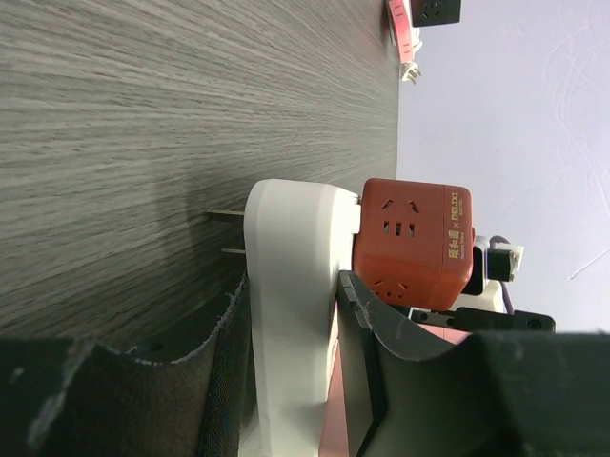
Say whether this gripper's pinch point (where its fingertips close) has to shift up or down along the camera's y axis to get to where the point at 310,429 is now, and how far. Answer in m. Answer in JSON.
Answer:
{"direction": "down", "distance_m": 0.067}

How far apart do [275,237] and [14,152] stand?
71mm

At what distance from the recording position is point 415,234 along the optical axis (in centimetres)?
18.7

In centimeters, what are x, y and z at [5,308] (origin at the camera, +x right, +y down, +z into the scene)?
(-6.3, 1.6, 7.7)

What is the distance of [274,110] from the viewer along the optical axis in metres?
0.191

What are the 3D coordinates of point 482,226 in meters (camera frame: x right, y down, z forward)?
(0.315, -0.008, 0.664)

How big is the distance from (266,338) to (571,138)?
2.154 ft

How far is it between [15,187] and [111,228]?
26 millimetres

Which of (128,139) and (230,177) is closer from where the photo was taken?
(128,139)

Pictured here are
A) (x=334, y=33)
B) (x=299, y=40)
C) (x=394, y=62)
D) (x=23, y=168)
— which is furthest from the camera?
(x=394, y=62)

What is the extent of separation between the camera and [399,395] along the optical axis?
0.187ft

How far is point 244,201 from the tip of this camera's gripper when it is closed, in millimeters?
44

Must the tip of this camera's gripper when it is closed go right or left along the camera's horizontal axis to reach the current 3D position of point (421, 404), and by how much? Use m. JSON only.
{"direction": "right", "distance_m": 0.020}

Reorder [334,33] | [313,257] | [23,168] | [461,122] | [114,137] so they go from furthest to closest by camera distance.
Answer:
[461,122]
[334,33]
[313,257]
[114,137]
[23,168]

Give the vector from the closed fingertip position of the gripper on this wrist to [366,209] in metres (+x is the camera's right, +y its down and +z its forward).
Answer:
(0.035, -0.029, 0.045)

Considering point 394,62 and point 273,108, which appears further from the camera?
point 394,62

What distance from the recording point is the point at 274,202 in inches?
4.89

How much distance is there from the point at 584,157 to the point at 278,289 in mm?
661

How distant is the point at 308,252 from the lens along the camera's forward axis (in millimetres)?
123

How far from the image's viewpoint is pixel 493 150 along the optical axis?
634 mm

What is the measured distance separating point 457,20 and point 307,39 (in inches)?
12.95

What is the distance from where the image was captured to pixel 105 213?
3.92 inches

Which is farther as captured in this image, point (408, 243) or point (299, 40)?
point (299, 40)

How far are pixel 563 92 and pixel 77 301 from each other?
71.4cm

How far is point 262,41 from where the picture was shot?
0.175 m

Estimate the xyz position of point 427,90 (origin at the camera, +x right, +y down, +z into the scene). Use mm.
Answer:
(213, -244, 651)

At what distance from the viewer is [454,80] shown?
633 mm
